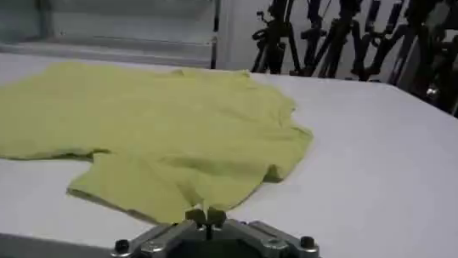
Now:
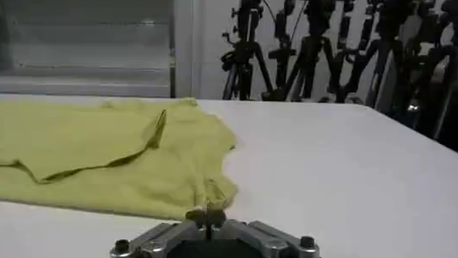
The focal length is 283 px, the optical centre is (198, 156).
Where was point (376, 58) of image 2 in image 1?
[401, 42]
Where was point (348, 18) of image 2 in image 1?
[378, 2]
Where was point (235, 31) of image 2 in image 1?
[270, 10]
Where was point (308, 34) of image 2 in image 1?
[338, 16]
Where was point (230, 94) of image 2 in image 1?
[263, 71]
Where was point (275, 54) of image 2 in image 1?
[307, 35]
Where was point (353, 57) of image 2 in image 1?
[378, 40]
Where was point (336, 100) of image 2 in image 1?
[359, 81]
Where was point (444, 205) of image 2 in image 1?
[449, 152]
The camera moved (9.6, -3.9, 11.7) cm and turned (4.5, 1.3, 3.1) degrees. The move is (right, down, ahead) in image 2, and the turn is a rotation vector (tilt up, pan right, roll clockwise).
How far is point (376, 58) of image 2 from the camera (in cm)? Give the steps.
Match in image 1: (401, 42)
Lens distortion: small
With the camera's turn undone = (401, 42) rotated by (-4.5, -1.3, -3.1) degrees = (380, 59)
Shift in x = 380 - 376 = 4 px, too small to triangulate
Depth ~ 111.0 cm
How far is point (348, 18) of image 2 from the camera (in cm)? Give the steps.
Match in image 1: (378, 2)
Lens distortion: small
With the camera's turn undone = (378, 2) rotated by (-4.5, -1.3, -3.1) degrees = (355, 23)
Shift in x = 355 - 348 = 7 px, too small to triangulate
Depth ~ 110.8 cm
